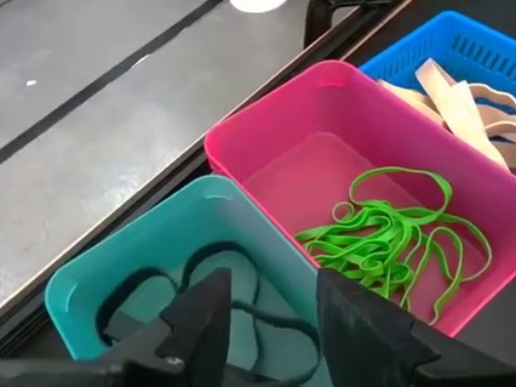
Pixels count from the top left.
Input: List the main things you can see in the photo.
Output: Three plastic bins, green, black and beige bands, gripper fingers, grey surface
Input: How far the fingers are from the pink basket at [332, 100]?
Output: roughly 23.4 cm
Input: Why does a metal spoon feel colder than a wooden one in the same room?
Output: Metal conducts heat away from your hand faster than wood does.
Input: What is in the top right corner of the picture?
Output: It is a blue plastic basket with beige strips in it.
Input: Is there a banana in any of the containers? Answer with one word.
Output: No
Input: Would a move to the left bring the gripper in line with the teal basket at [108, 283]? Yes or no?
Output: Yes.
